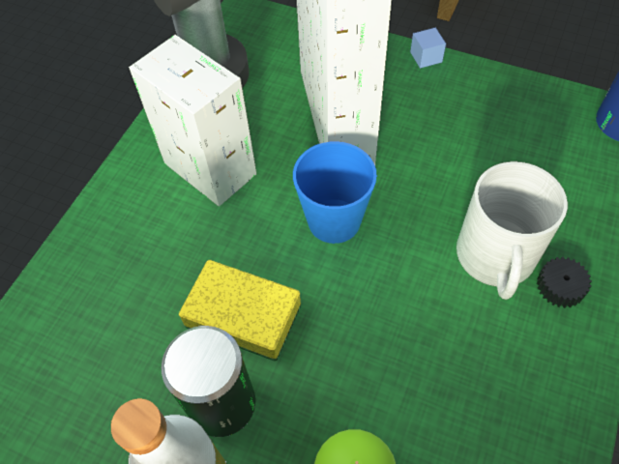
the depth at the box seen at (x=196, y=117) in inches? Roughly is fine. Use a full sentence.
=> In camera coordinates, the box seen at (x=196, y=117) has a depth of 24 inches.
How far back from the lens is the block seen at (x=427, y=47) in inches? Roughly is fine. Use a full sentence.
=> Relative to the camera, the block seen at (x=427, y=47) sits at a depth of 32 inches.
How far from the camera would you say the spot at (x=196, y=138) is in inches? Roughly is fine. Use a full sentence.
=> From the look of it, the spot at (x=196, y=138) is 25 inches from the camera.
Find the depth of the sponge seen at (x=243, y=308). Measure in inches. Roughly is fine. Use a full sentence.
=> In this image, the depth of the sponge seen at (x=243, y=308) is roughly 25 inches.
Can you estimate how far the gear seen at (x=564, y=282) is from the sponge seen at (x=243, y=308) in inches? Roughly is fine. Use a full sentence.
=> As the crow flies, the sponge seen at (x=243, y=308) to the gear seen at (x=564, y=282) is 13 inches.
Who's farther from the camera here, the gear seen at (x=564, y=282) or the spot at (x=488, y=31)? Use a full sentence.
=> Between the gear seen at (x=564, y=282) and the spot at (x=488, y=31), the greater distance from the camera belongs to the spot at (x=488, y=31).
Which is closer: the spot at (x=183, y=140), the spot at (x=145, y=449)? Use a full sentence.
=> Depth-wise, of the spot at (x=183, y=140) and the spot at (x=145, y=449), the nearer is the spot at (x=145, y=449).
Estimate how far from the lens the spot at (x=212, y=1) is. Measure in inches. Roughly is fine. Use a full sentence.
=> The range from the camera to the spot at (x=212, y=1) is 29 inches.
